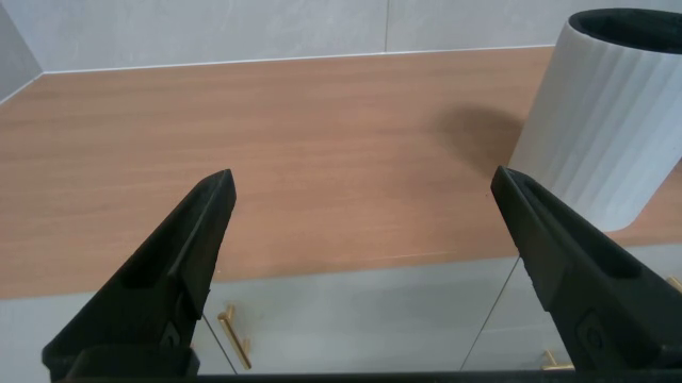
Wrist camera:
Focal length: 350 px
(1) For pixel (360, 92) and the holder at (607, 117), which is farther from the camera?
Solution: pixel (360, 92)
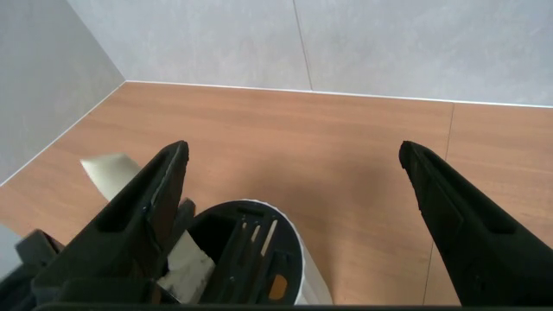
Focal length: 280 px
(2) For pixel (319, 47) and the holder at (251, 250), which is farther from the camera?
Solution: pixel (319, 47)
